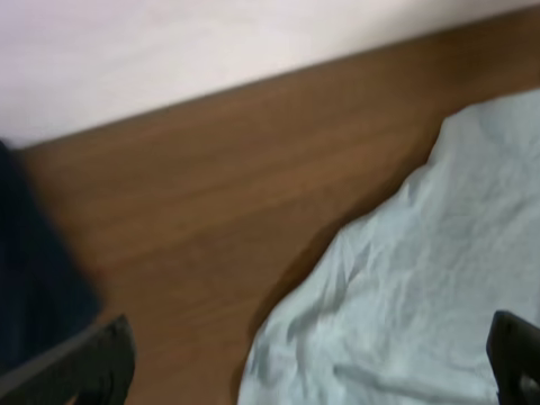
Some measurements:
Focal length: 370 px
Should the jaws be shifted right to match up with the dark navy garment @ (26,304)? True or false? False.
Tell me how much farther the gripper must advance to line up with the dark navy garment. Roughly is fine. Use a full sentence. Along the tool axis, the dark navy garment sits beyond the tool tip by 7 inches.
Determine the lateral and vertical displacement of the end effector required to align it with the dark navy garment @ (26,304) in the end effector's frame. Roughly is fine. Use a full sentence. The in-plane displacement from the gripper axis to the dark navy garment @ (26,304) amounts to 10 inches left and 6 inches down.
